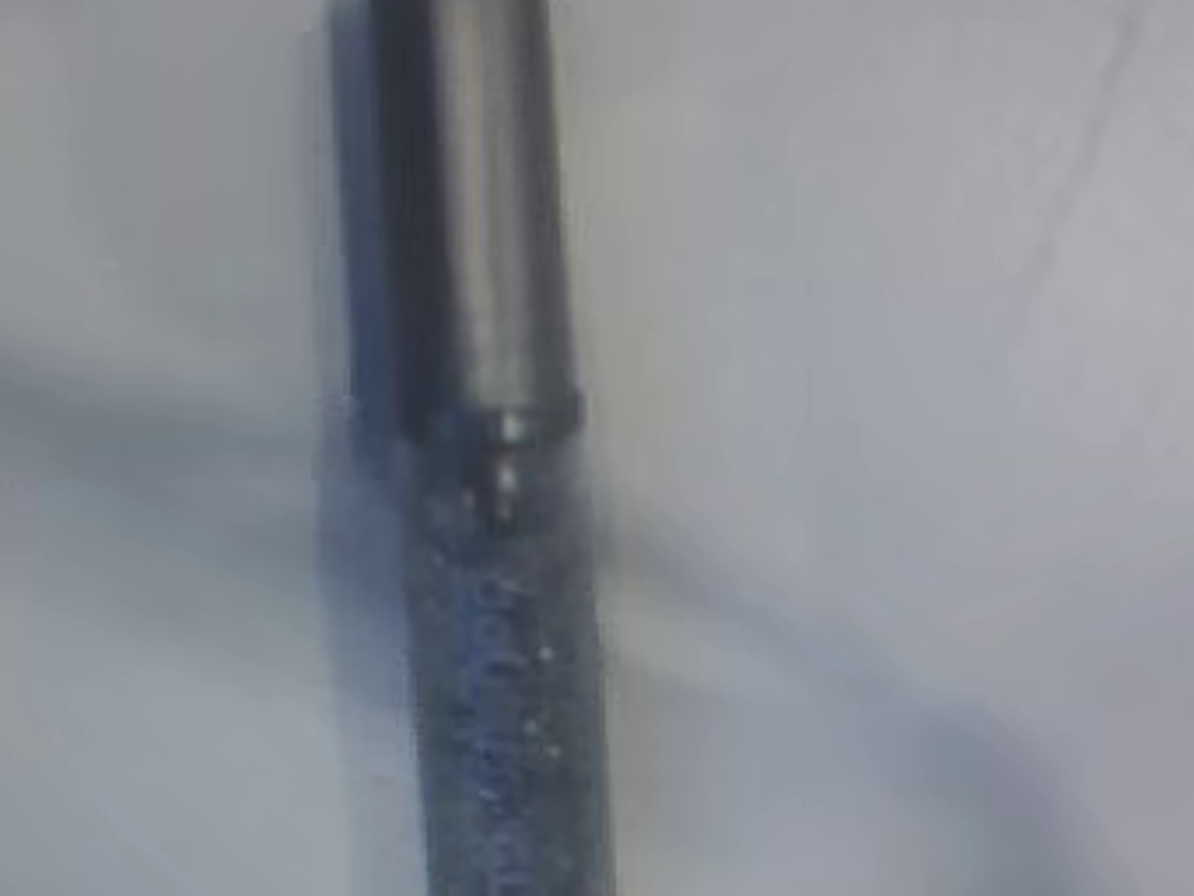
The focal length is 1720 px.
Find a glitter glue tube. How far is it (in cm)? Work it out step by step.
Location: (498, 561)
Edge pixels: (404, 520), (586, 508)
Apparent size = √((586 - 404)² + (520 - 508)²) = 182 px
Actual size ≈ 1.3 cm
Distance = focal length · actual size / apparent size = 1720 · 1.3 / 182 = 12.3 cm
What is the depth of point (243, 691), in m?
0.135
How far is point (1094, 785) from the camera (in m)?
0.147
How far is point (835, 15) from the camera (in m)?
0.125
